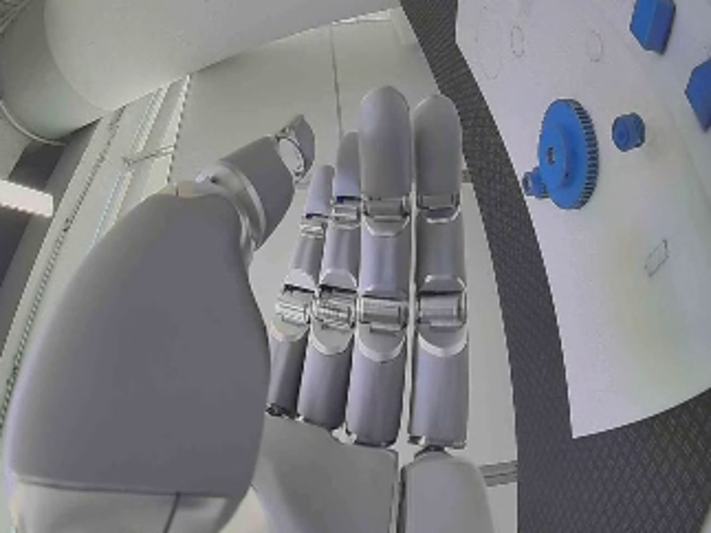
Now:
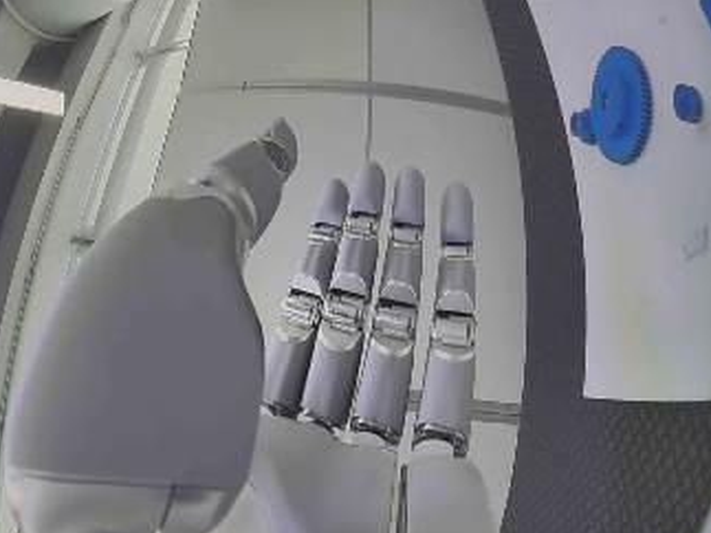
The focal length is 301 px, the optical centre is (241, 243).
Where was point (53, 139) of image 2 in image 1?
[41, 242]
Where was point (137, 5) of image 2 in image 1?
[124, 114]
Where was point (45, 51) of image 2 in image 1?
[35, 155]
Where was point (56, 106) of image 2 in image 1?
[44, 208]
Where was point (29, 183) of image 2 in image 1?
[16, 283]
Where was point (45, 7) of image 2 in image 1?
[36, 111]
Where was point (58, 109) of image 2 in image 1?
[46, 210]
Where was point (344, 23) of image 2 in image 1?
[317, 121]
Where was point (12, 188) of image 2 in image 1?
out of view
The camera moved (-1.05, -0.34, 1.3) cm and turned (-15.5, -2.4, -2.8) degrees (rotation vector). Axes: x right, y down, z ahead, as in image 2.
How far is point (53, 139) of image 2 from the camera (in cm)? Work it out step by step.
Match in image 1: (41, 242)
Lens distortion: too large to triangulate
Depth by eye ≈ 116.2 cm
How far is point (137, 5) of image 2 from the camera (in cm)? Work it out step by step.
Match in image 1: (124, 114)
Lens distortion: too large to triangulate
Depth by eye ≈ 141.7 cm
